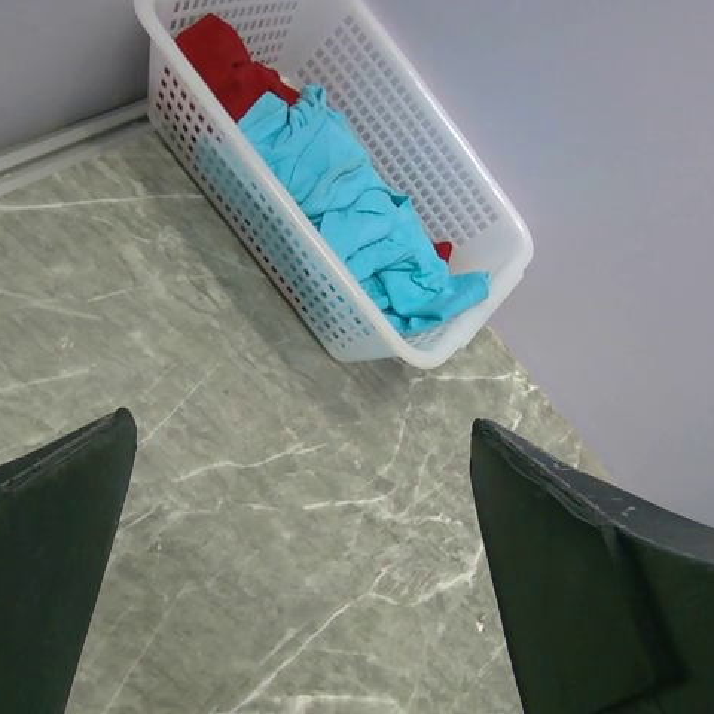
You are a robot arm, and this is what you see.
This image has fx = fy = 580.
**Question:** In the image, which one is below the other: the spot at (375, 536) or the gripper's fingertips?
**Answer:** the spot at (375, 536)

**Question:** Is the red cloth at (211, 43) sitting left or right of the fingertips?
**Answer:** left

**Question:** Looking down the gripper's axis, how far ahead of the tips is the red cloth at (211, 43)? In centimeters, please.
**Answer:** 40.2

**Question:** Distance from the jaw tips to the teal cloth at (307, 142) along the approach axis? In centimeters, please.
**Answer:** 36.7

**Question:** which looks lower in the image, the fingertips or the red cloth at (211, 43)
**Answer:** the fingertips

